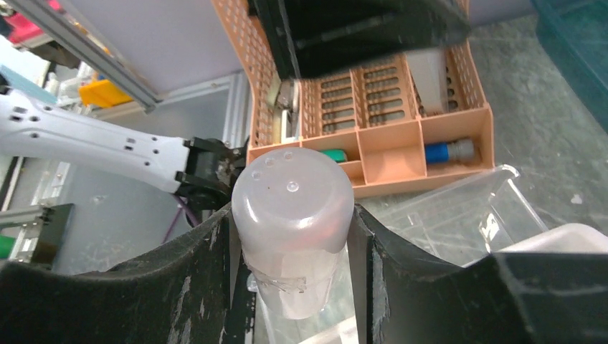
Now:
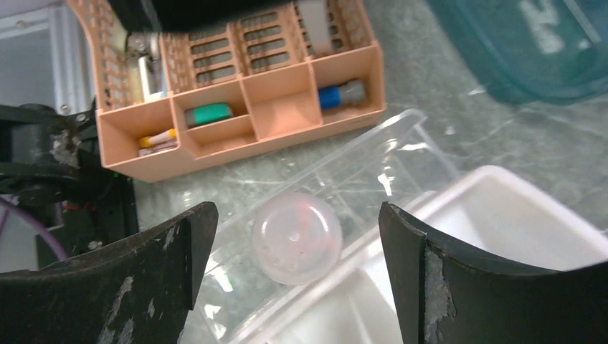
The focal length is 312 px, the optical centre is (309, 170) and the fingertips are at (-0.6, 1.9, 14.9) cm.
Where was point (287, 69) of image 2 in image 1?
[399, 124]
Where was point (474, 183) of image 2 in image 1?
[556, 237]
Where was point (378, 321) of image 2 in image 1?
out of view
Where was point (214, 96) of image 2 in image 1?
[334, 143]
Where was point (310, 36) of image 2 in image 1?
[421, 98]
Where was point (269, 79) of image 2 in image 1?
[382, 133]
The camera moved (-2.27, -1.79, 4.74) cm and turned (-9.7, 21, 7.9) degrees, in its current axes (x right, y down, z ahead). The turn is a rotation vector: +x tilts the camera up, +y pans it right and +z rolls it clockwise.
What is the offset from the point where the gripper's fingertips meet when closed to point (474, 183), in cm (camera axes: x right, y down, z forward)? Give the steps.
Match in image 1: (556, 237)
Lens distortion: small
Corrected for the turn = (556, 237) rotated by (9.7, -21, -7.9) degrees = (407, 155)
Disparity in x = 407 - 474 = -67 px
Pixels from centre = 407 - 309 = 98 px
Depth = (focal length × move right - pixels from centre × move ahead) / disparity = (312 × (-2.27) - 98 × 4.74) / (-67) = (-708.24 - 464.52) / (-67) = -1172.76 / (-67) = 17.5 cm
Right of the camera = (x - centre x) × depth / focal length = (474 - 309) × 17.5 / 312 = 9.3 cm
Down from the camera = (y - centre y) × depth / focal length = (183 - 170) × 17.5 / 312 = 0.7 cm
Offset = (right, down, depth) - fingertips = (9.3, 0.7, 17.5) - (-0.6, 1.9, 14.9) = (9.9, -1.2, 2.6) cm
If I closed now, would that point be between the fingertips? no
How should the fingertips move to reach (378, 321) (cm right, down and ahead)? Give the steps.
Match in image 1: out of view, so can't triangulate
Depth ≈ 17.8 cm
Right of the camera = (x - centre x) × depth / focal length = (378 - 309) × 17.8 / 312 = 3.9 cm
Down from the camera = (y - centre y) × depth / focal length = (321 - 170) × 17.8 / 312 = 8.6 cm
Offset = (right, down, depth) - fingertips = (3.9, 8.6, 17.8) - (-0.6, 1.9, 14.9) = (4.5, 6.7, 2.9) cm
If I closed now, would that point be between the fingertips? no
